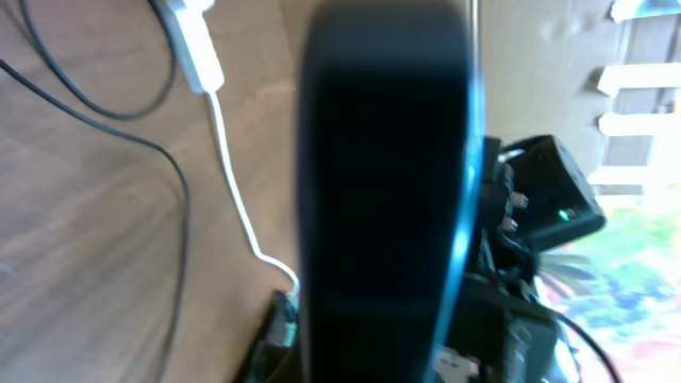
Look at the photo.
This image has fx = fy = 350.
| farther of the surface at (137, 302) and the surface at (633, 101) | The surface at (633, 101) |
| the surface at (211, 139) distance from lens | 53.2 centimeters |
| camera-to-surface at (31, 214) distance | 28.6 centimeters |
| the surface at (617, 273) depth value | 104.4 centimeters |
